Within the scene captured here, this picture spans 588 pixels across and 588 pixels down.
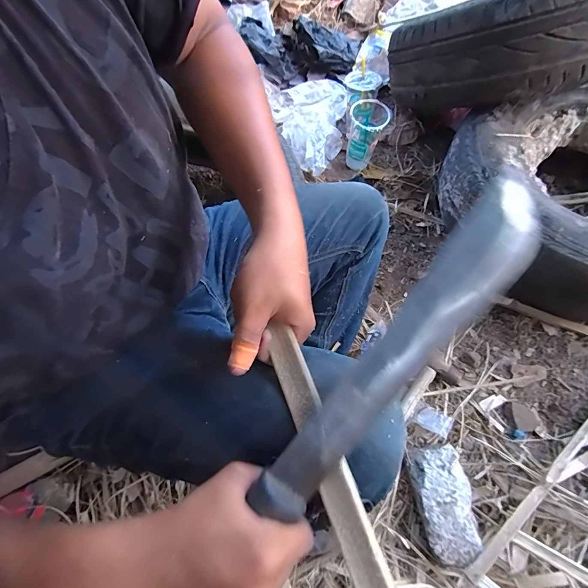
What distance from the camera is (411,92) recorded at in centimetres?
78.7

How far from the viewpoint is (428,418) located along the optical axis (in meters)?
0.64

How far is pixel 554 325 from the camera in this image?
2.323ft

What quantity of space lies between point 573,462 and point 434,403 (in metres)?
0.23

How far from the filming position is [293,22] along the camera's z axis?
1139mm

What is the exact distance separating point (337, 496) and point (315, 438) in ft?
0.14

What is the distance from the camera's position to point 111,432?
32.2 cm

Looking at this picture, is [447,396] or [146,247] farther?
[447,396]

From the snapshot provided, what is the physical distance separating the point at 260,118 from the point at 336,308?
1.124ft

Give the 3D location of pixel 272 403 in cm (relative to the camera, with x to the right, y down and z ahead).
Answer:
(-1.7, 8.6, 26.2)

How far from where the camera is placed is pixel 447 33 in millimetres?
673

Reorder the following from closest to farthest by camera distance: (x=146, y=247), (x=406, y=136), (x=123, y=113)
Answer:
1. (x=123, y=113)
2. (x=146, y=247)
3. (x=406, y=136)

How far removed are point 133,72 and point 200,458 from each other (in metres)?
0.30

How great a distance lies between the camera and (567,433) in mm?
629

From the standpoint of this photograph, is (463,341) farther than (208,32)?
Yes

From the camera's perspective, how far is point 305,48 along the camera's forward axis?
1088mm

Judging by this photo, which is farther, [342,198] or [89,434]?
[342,198]

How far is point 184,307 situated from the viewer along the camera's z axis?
426 millimetres

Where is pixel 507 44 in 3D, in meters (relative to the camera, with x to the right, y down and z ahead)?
(0.395, -0.462, 0.619)

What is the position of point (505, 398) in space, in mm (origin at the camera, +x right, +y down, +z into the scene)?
(418, 207, 660)

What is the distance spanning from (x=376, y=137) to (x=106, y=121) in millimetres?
777

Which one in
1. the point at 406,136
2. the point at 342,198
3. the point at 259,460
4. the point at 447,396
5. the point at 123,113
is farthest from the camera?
the point at 406,136

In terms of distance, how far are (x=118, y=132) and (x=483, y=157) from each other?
26.08 inches
